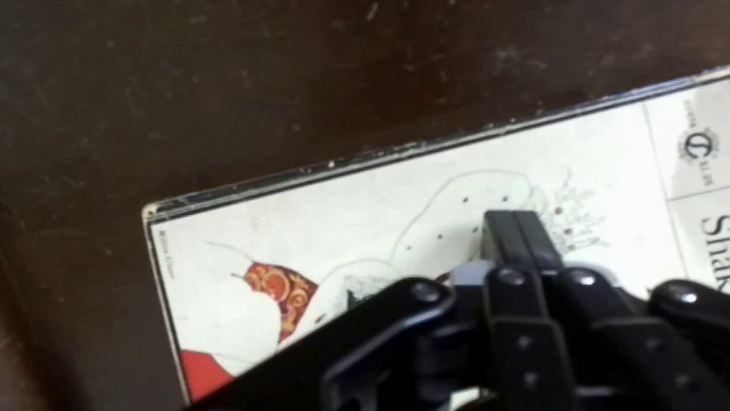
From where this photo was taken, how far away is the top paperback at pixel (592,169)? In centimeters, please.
About 18.1 cm
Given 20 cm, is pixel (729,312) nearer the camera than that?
Yep
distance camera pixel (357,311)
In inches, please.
About 4.5 in
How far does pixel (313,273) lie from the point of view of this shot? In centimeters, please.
About 19.3 cm
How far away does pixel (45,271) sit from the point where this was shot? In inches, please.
About 7.9 in
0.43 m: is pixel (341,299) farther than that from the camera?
Nope
